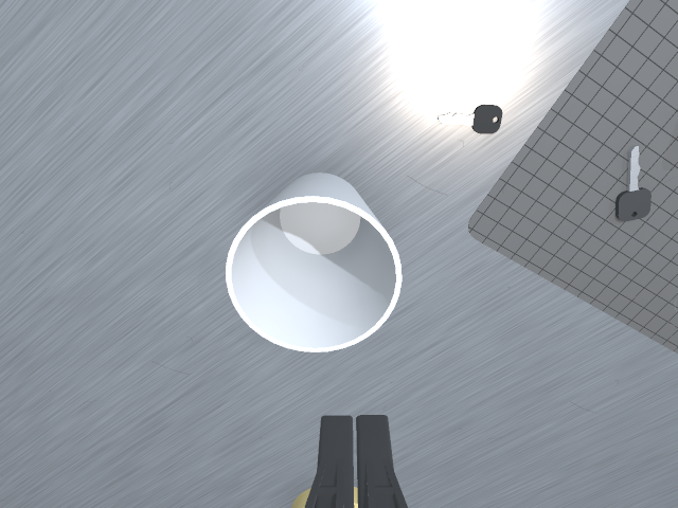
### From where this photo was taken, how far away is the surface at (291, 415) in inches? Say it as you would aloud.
sixteen inches

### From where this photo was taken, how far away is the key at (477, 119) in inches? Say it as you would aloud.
eleven inches

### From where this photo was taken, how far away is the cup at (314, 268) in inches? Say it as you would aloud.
twelve inches

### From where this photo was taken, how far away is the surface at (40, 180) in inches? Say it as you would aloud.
twelve inches

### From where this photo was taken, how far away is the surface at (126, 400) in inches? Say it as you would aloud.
fifteen inches

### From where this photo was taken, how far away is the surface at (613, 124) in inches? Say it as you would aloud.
twelve inches

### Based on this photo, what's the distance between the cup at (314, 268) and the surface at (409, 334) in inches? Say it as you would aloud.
four inches

